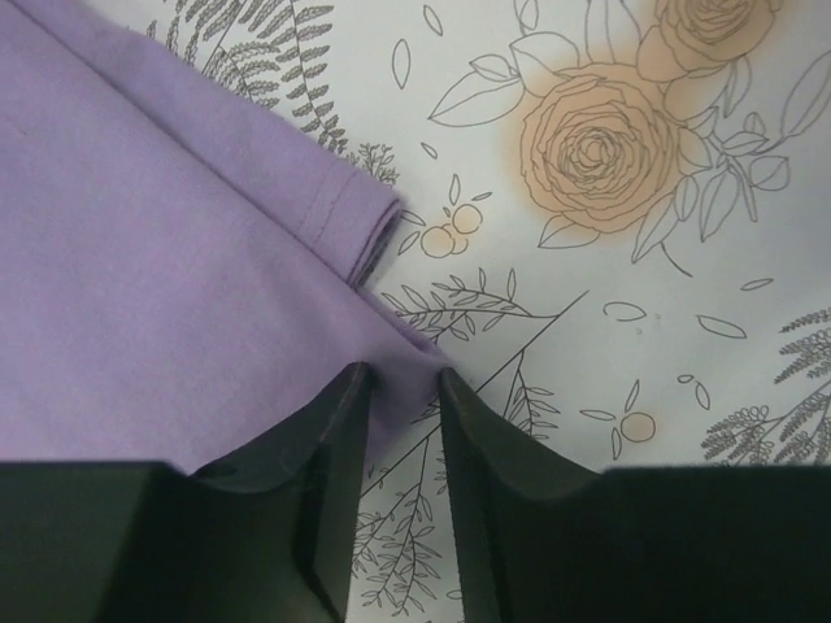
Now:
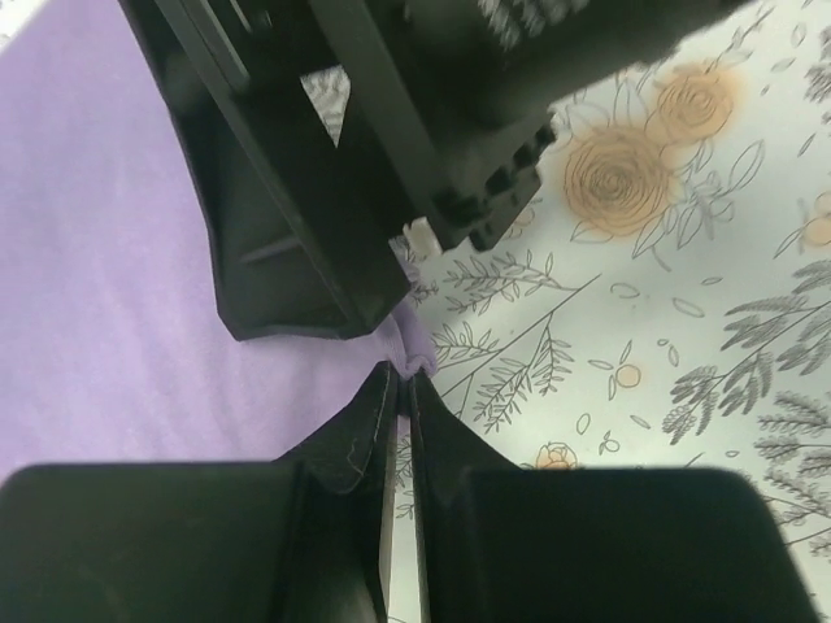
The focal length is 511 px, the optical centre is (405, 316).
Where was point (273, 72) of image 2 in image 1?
moved
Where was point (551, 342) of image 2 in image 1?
[525, 390]
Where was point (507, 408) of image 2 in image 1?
hidden
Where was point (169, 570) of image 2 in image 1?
on the gripper
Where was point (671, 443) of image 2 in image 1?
hidden
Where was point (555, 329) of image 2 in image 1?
[529, 372]
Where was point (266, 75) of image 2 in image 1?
moved
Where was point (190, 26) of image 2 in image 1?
moved
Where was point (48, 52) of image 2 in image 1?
out of view
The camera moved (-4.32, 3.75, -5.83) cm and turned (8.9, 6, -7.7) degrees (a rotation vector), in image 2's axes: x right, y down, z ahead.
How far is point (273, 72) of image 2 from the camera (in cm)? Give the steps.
In image 1: it moved, so can't triangulate
Estimated depth ≈ 9.2 cm
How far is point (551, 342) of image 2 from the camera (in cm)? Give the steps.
In image 1: (525, 390)
Lens distortion: small
Without the rotation = (525, 390) rotated by (-8.9, -6, 7.7) degrees = (457, 484)
Disparity in y = 484 - 342 = 142 px
Pixels from centre = 484 - 316 = 168 px
Depth = (focal length * move down - pixels from centre * move ahead) / disparity = (511 * 3.75 - 168 * (-5.83)) / 142 = (1916.25 - (-979.44)) / 142 = 2895.69 / 142 = 20.4 cm
